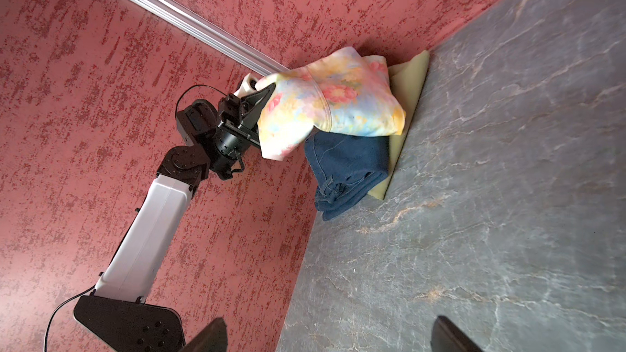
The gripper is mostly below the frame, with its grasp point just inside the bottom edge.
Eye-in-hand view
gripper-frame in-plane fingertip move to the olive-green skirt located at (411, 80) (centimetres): right: 13.5; up: 8.1
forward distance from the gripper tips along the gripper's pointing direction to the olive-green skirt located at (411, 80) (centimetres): 35.4
